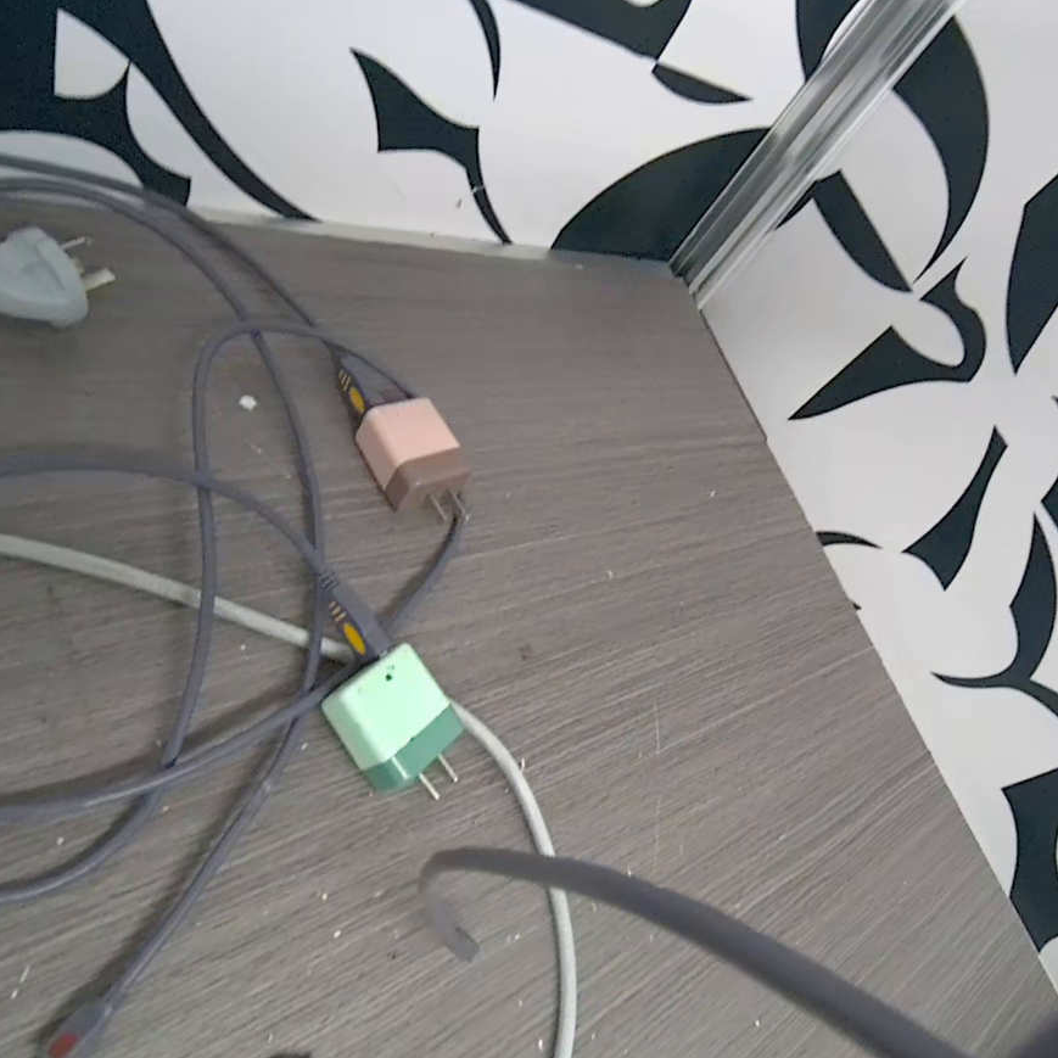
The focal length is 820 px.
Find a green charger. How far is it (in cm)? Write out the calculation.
Position in the image: (396, 722)
Opposite edges: (359, 670), (428, 768)
Size in pixels = √((428 − 359)² + (768 − 670)²) = 120 px
Actual size ≈ 4.7 cm
Distance from the camera = focal length × actual size ÷ size in pixels = 820 × 4.7 ÷ 120 = 32.1 cm
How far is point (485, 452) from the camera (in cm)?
47.0
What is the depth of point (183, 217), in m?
0.418
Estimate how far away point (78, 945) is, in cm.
26.8
